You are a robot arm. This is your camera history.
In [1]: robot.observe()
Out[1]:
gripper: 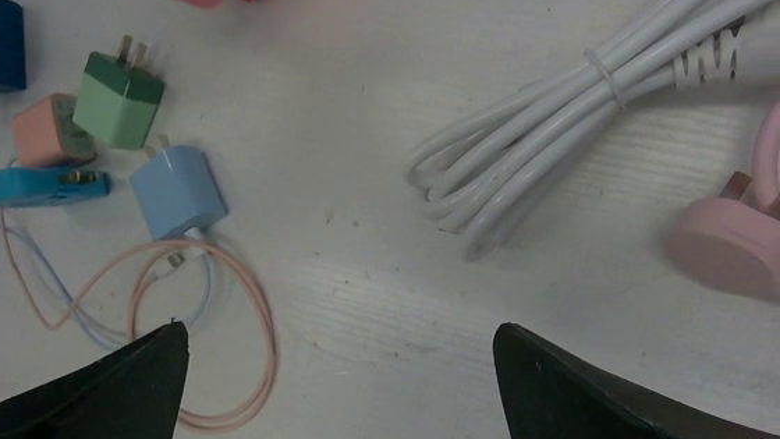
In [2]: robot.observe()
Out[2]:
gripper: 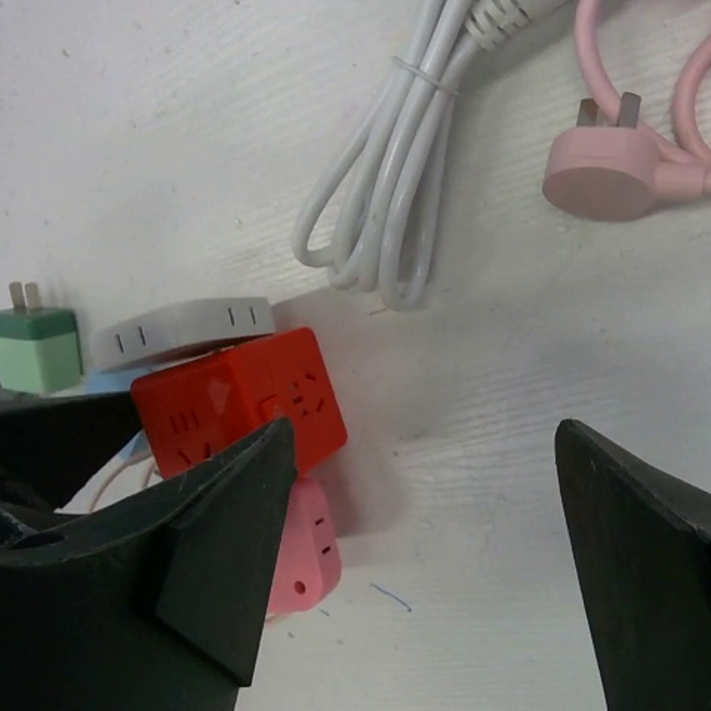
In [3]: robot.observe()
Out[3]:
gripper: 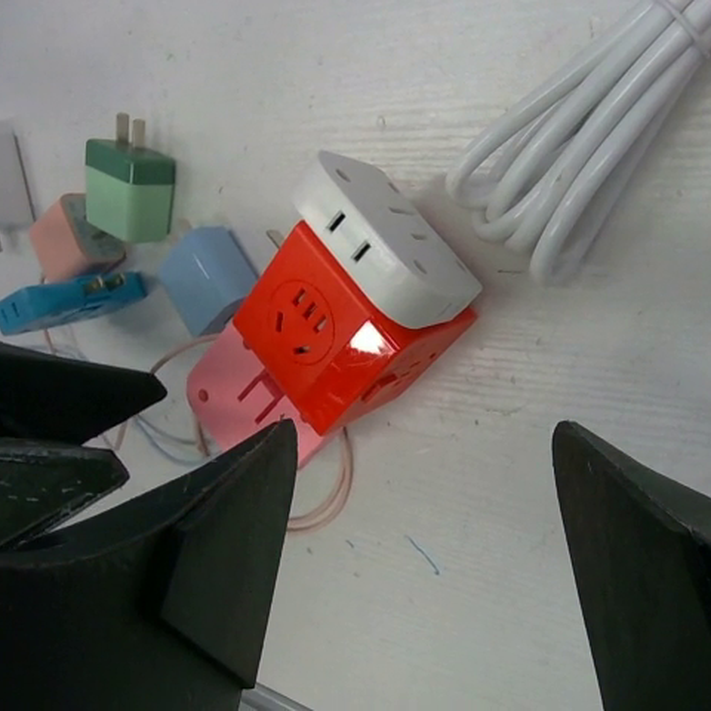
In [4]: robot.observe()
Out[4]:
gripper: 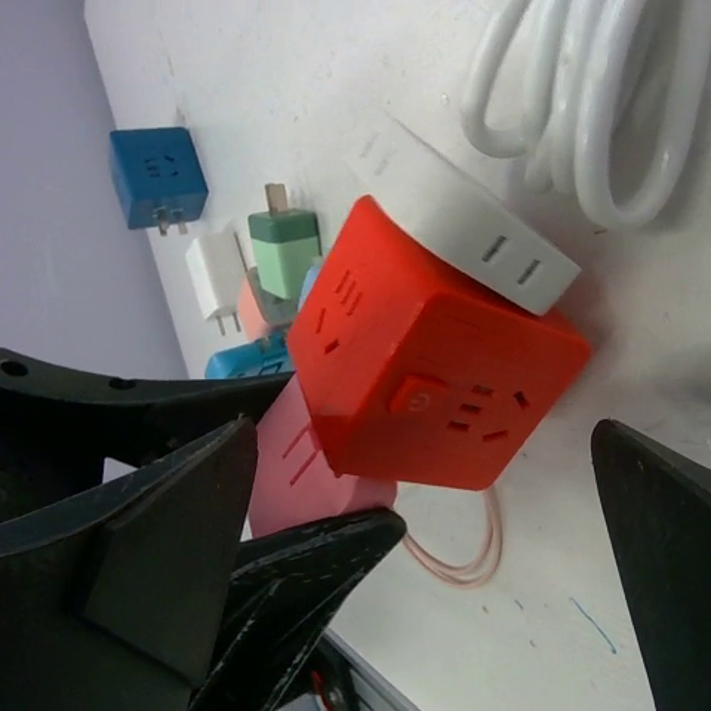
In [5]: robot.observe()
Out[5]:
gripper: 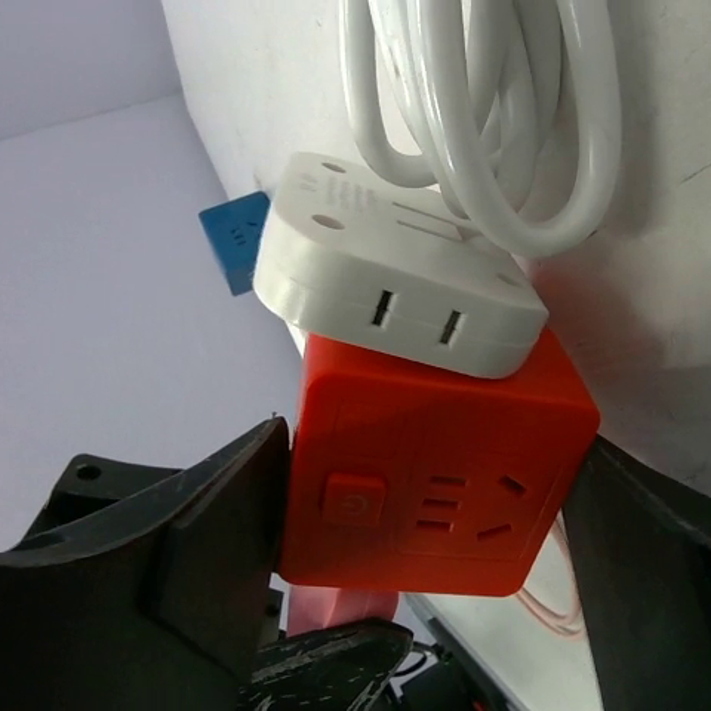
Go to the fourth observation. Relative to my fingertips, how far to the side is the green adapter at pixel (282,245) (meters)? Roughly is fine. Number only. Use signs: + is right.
-0.08
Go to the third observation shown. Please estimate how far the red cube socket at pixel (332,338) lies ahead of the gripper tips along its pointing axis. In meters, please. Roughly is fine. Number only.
0.05
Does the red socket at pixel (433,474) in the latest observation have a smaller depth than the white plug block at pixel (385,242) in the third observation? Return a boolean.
True
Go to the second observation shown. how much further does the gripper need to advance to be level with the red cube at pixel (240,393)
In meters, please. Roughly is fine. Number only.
0.05
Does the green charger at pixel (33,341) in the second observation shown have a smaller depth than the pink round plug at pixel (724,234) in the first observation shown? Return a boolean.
False
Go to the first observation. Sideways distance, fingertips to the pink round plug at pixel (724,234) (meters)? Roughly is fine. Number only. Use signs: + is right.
0.12
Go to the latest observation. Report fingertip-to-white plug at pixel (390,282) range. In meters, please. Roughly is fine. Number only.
0.06
